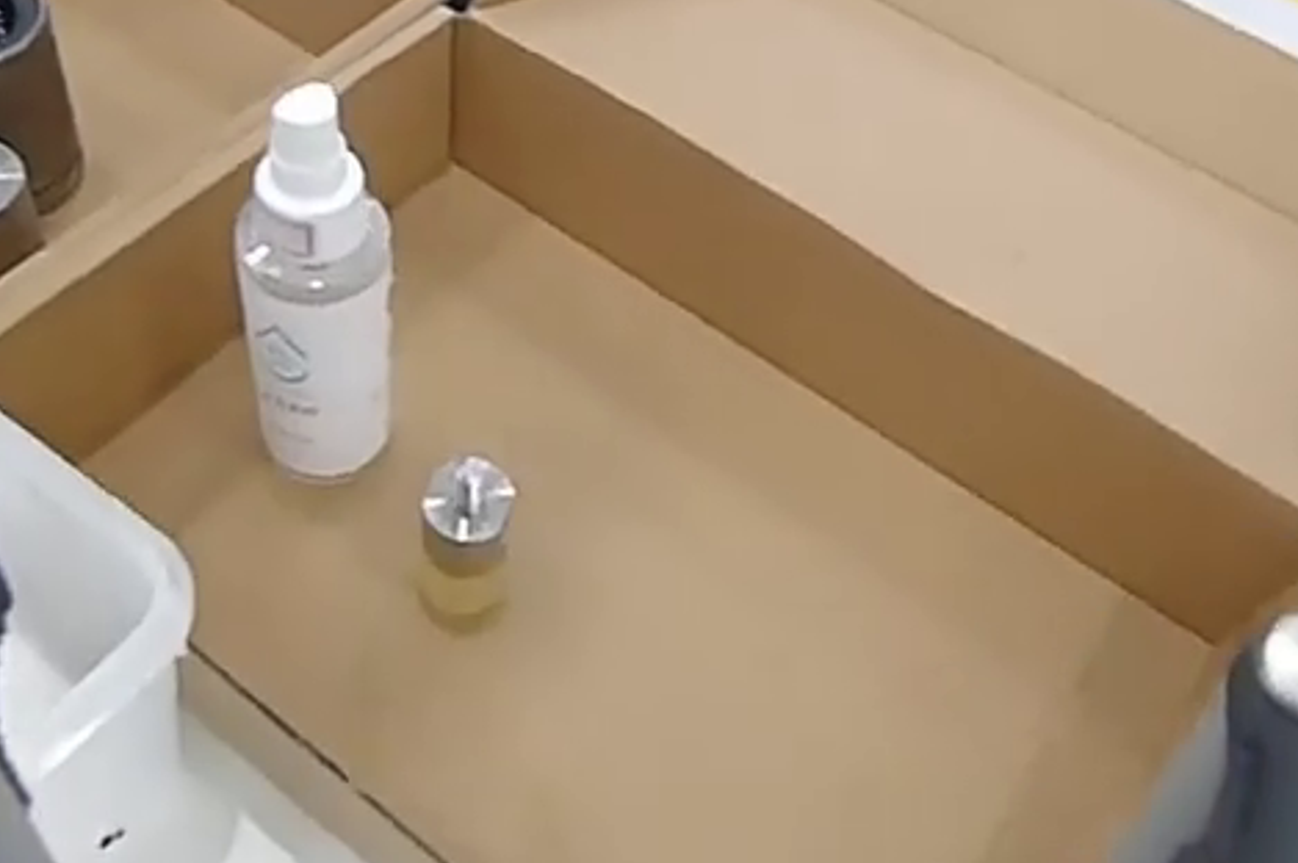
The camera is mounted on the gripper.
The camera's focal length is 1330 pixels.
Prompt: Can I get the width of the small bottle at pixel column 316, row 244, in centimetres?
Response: My estimate is 3.7 cm.

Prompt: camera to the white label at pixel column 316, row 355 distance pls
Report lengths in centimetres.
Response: The camera is 35.3 cm from the white label at pixel column 316, row 355.

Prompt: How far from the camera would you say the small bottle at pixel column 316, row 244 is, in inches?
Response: Close to 12.9 in.

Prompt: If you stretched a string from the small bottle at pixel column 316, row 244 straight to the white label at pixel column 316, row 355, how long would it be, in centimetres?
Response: Looks like 3.9 cm.

